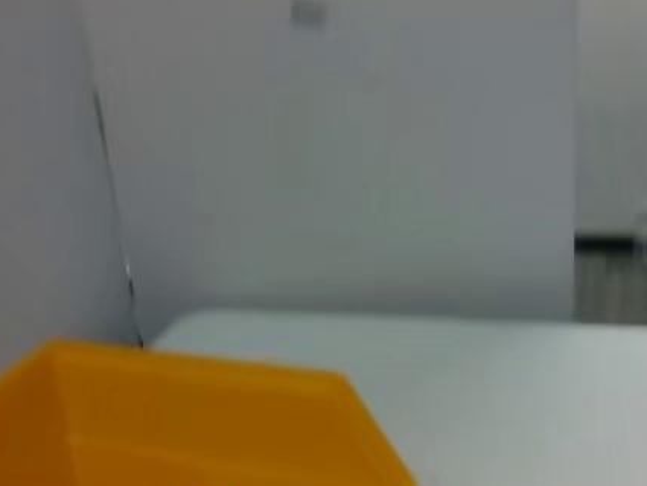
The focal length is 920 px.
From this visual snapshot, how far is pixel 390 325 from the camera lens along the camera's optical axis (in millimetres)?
752

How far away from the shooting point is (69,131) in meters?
0.729

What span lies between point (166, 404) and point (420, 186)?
1.146 feet

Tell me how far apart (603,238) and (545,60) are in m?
1.803

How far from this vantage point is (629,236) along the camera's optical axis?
2.410 m

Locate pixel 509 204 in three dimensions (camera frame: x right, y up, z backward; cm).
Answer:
(14.7, 3.0, -75.6)

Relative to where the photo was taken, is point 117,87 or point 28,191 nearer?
point 28,191

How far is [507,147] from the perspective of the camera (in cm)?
74.0

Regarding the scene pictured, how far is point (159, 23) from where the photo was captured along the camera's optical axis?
749 mm

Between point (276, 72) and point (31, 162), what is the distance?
8.12 inches

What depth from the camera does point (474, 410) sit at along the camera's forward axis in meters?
0.623

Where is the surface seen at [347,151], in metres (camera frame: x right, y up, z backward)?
(0.019, 0.074, -0.761)

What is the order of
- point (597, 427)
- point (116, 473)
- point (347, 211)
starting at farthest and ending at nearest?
point (347, 211) > point (597, 427) > point (116, 473)

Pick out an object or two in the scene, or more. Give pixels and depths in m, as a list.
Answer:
- yellow trash can (296, 454): 0.463 m

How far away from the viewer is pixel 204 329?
0.780 metres

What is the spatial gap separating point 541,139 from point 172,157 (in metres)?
0.300

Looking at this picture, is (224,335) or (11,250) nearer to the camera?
(11,250)

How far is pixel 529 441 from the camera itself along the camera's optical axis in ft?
1.918
